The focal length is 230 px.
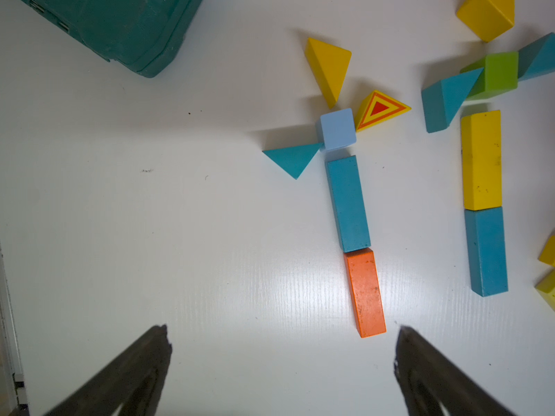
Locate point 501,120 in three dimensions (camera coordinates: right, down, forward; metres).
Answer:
(0.235, -0.086, 0.237)

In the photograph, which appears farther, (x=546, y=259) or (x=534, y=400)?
(x=534, y=400)

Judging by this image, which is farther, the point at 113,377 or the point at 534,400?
the point at 534,400

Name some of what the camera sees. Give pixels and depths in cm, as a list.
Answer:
- green hub cube (497, 74): 20.3 cm
- orange bar (364, 292): 24.6 cm
- teal stem bar (486, 251): 24.0 cm
- pale blue cube (337, 127): 21.0 cm
- yellow stem bar (481, 159): 22.9 cm

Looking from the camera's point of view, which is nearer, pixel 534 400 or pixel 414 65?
pixel 414 65

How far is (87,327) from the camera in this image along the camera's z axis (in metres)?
0.270

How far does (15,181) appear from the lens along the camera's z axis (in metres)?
0.249

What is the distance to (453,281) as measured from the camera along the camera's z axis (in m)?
0.260

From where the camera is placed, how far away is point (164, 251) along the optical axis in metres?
0.258

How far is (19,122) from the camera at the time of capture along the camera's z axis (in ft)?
0.793

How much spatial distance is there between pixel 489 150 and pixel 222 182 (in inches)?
10.74

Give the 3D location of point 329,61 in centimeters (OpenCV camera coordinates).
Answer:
(4.6, -12.2, 20.5)

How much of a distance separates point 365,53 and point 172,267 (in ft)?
0.957

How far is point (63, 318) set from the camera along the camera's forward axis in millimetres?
268

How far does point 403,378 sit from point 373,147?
20.2 cm

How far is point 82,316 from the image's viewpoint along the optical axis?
0.268m

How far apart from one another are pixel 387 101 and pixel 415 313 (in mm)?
221

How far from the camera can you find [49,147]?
244 millimetres
